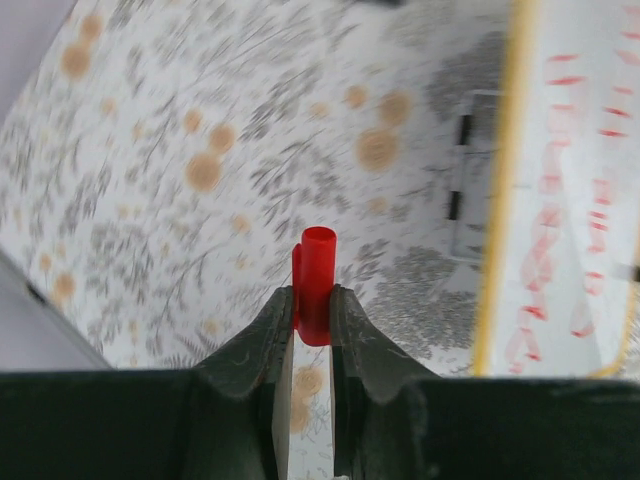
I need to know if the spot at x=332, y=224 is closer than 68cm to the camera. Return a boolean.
true

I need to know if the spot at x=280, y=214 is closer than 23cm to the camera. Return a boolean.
false

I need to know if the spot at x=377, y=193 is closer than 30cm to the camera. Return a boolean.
false

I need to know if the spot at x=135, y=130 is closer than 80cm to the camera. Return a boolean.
true

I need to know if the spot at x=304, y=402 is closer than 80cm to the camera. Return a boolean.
true

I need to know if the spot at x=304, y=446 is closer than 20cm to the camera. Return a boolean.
false

